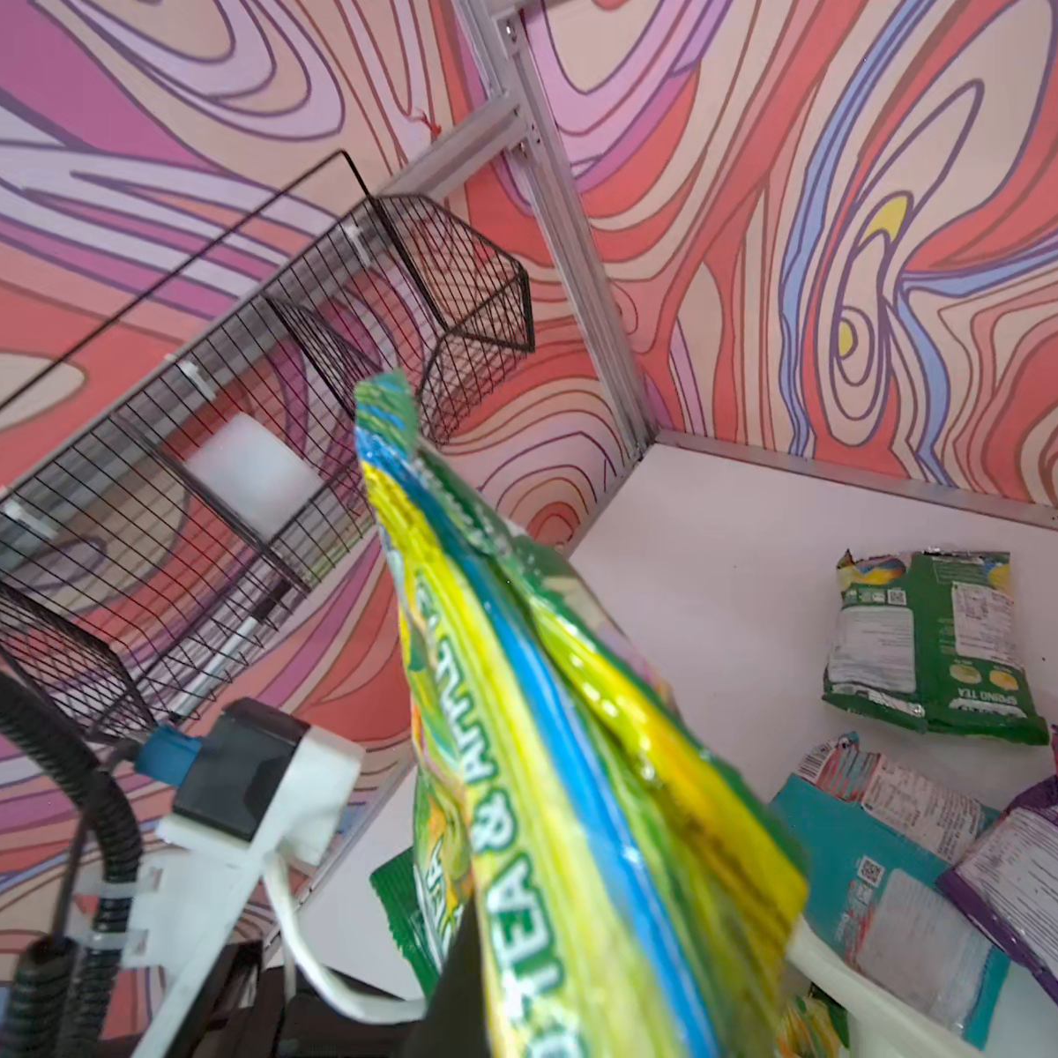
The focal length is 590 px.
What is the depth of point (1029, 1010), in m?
0.325
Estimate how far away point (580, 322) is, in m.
0.694
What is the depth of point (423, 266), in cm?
52.8
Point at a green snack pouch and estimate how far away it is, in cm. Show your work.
Location: (922, 663)
Edge pixels: (933, 731), (955, 552)
Size in the image = √((955 - 933)² + (731 - 552)²) = 180 px
Real size ≈ 14.0 cm
Distance from the camera = focal length · real size / size in the image = 590 · 14.0 / 180 = 45.9 cm
